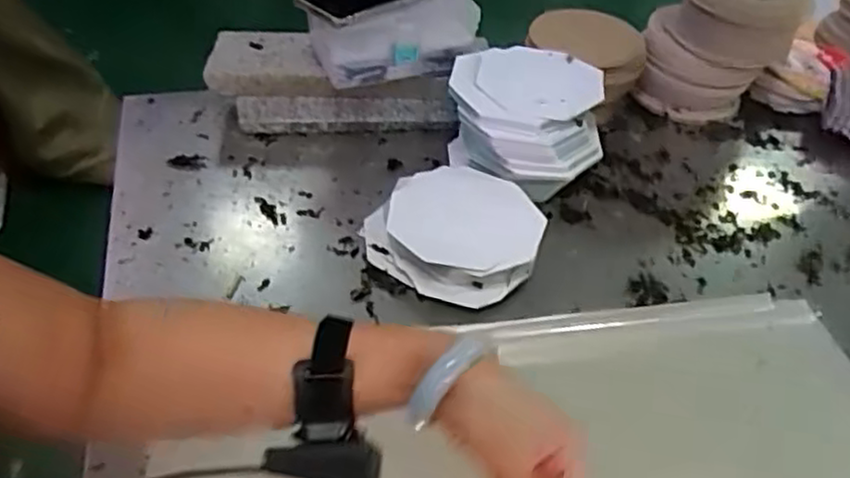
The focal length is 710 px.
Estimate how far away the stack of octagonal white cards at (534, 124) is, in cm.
81.4
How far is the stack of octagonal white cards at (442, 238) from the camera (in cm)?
73.7
